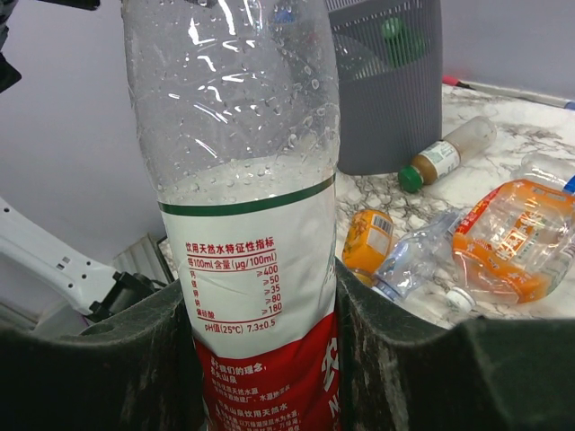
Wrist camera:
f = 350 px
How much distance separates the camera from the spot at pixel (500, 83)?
70.2 centimetres
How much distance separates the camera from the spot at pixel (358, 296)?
9.7 centimetres
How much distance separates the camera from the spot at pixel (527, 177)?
45.4 centimetres
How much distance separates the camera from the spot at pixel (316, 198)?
8.3 centimetres
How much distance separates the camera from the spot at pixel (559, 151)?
53.7 centimetres
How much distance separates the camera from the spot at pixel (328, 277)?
9.4 centimetres
